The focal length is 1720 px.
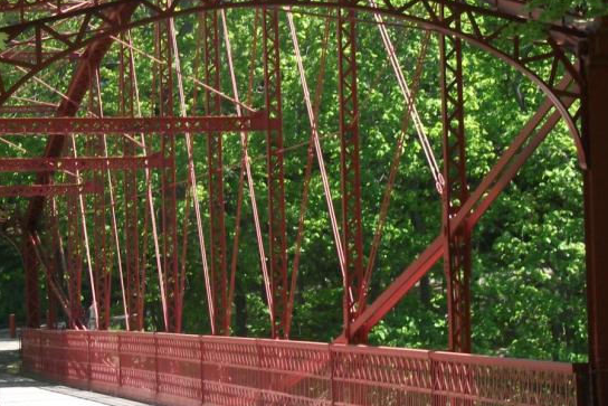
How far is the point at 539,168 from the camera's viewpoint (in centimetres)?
3719

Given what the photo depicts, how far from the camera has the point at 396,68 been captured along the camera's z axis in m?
22.7

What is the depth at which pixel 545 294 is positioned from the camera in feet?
114

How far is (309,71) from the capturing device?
1648 inches

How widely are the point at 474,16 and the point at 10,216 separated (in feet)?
132

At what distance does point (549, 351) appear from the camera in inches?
1370

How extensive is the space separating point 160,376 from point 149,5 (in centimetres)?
1375

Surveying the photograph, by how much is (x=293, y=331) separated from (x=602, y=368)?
1157 inches

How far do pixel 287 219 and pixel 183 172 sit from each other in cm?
310

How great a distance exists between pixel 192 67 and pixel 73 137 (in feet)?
23.3

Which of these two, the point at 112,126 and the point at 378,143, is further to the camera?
the point at 378,143

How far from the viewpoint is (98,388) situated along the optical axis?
37.6 m

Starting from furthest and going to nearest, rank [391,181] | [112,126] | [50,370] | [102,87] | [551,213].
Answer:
1. [102,87]
2. [50,370]
3. [551,213]
4. [112,126]
5. [391,181]

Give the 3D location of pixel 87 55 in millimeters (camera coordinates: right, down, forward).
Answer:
(-4384, -2992, 34917)

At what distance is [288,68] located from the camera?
141 ft

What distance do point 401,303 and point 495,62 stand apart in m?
6.10

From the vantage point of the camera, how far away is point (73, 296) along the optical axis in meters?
46.0

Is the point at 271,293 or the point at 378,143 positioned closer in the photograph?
the point at 271,293

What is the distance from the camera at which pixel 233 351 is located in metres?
26.4

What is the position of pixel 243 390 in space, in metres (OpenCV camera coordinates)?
(-0.91, 2.79, 25.65)

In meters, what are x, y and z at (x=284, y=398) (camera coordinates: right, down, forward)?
(-0.27, 2.66, 23.44)

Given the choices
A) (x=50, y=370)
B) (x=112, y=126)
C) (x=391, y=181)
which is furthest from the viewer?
(x=50, y=370)

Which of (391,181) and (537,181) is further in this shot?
(537,181)
